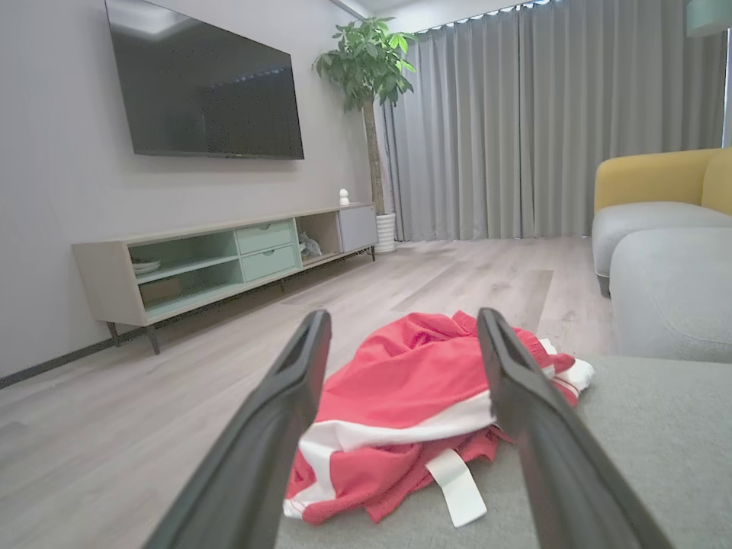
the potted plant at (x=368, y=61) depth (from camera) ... 2.95 meters.
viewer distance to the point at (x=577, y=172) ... 3.20 meters.
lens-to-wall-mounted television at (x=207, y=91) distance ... 2.13 meters.
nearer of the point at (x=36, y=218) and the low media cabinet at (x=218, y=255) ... The point at (x=36, y=218).
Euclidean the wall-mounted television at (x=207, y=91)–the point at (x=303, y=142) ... 0.89 meters.
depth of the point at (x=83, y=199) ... 1.75 meters.
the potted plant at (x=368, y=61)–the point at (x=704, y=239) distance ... 2.67 meters.
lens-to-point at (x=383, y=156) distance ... 4.08 meters.
